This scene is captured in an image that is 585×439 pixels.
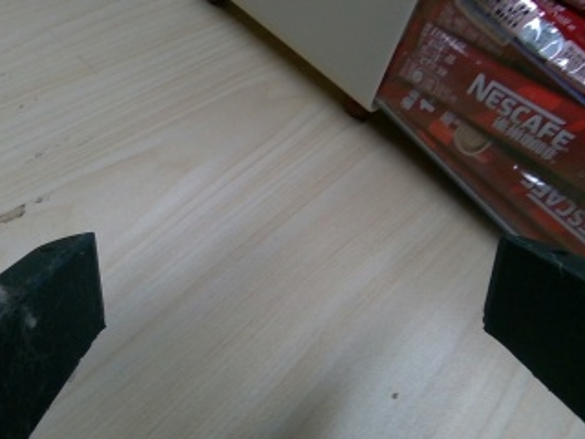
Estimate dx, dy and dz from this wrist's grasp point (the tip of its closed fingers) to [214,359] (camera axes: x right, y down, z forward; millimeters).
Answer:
(-27, 42, 24)

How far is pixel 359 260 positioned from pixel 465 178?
0.060 metres

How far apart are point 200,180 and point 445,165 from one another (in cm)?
11.0

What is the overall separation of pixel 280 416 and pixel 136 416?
4.8 centimetres

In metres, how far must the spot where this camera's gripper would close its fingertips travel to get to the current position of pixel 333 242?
0.062

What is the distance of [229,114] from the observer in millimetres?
202

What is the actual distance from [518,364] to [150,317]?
0.141 m

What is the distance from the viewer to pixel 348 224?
0.589ft

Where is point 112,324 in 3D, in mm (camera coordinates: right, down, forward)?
(-65, 38, 137)

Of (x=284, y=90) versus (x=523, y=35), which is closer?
(x=523, y=35)

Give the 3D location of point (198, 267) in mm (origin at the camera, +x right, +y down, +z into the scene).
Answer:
(-38, 19, 155)

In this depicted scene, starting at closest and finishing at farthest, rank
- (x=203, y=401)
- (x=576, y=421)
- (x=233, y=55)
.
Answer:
(x=203, y=401)
(x=576, y=421)
(x=233, y=55)

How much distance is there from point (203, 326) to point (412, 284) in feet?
0.286

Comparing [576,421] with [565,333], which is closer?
[565,333]

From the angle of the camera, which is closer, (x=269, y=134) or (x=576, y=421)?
(x=576, y=421)

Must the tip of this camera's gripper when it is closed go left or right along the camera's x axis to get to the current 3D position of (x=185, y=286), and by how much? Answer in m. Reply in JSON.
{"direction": "left", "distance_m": 0.041}

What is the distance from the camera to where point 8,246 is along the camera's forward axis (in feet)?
0.474

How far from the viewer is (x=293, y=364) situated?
0.469 ft

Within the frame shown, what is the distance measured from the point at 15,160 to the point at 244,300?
119 mm

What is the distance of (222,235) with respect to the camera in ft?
0.541

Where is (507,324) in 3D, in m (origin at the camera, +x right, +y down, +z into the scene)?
(0.044, 0.022, 0.086)

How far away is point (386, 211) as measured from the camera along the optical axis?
7.40 inches

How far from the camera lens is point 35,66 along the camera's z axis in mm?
196

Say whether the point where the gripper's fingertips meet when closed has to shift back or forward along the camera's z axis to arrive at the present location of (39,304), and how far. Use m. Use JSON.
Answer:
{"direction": "back", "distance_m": 0.052}

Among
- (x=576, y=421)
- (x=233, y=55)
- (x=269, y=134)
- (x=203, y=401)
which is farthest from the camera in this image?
(x=233, y=55)

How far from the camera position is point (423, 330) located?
16.0 cm

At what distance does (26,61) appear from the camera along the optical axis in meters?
0.197
